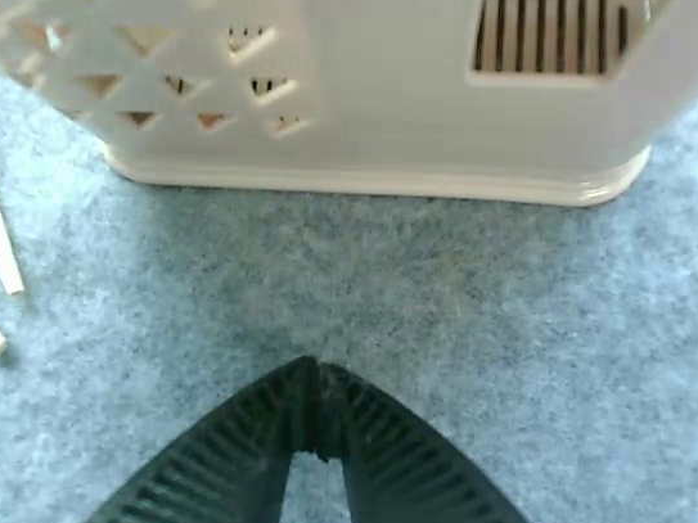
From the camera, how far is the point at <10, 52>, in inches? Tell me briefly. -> Looking through the camera, the point at <10, 52> is about 4.0 inches away.
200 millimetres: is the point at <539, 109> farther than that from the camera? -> No.
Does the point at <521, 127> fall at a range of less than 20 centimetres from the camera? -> Yes.
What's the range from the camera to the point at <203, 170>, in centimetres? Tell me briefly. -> Looking through the camera, the point at <203, 170> is about 14.9 centimetres away.
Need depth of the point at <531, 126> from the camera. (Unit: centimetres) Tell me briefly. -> From where the picture was taken, the point at <531, 126> is about 10.9 centimetres away.
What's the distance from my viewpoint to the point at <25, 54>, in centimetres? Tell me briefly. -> The z-distance from the camera to the point at <25, 54> is 10.1 centimetres.
